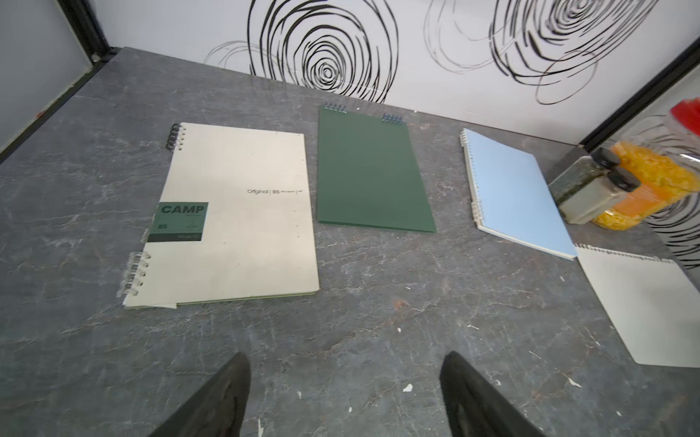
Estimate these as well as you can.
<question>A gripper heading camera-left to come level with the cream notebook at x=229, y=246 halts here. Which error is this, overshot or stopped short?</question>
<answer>stopped short</answer>
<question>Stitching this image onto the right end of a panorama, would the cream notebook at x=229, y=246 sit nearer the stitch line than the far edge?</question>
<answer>yes</answer>
